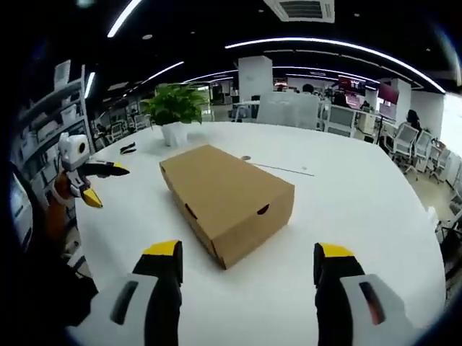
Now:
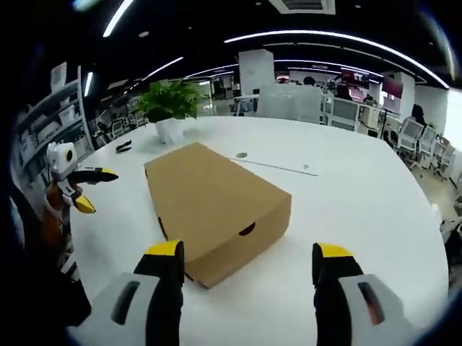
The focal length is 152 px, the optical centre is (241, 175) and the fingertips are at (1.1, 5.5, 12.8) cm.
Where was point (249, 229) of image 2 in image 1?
[264, 210]
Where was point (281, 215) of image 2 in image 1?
[286, 203]
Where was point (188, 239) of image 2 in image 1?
[212, 219]
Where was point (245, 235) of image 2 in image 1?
[261, 214]
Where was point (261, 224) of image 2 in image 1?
[271, 208]
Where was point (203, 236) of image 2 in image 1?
[225, 216]
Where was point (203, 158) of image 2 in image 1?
[215, 157]
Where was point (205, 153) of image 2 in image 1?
[217, 153]
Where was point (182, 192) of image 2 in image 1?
[202, 184]
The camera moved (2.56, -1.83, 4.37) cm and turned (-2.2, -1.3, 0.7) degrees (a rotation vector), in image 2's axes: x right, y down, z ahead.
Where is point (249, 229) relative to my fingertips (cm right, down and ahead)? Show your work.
Match in image 1: (264, 210)
Lens distortion: small
Without the rotation = (264, 210) rotated by (2.2, 1.3, -0.7) degrees = (268, 204)
Disparity in y = 204 - 229 = -25 px
Pixels from centre = 204 - 175 = 29 px
Depth = (focal length · move down - pixels from centre · move ahead) / disparity = (152 · (-1.83) - 29 · 4.37) / (-25) = (-278.16 - 126.73) / (-25) = -404.89 / (-25) = 16.2 cm
Right of the camera ≈ 0.9 cm
Down from the camera ≈ 6.0 cm
From the fingertips = (right, down, depth) - fingertips = (0.9, 6.0, 16.2) - (1.1, 5.5, 12.8) = (-0.2, 0.5, 3.4) cm
Between the fingers? no
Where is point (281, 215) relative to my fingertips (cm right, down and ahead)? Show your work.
Match in image 1: (286, 203)
Lens distortion: too large to triangulate
Depth ≈ 18.8 cm
Right of the camera ≈ 5.2 cm
Down from the camera ≈ 5.2 cm
From the fingertips = (right, down, depth) - fingertips = (5.2, 5.2, 18.8) - (1.1, 5.5, 12.8) = (4.1, -0.3, 6.0) cm
Between the fingers? no
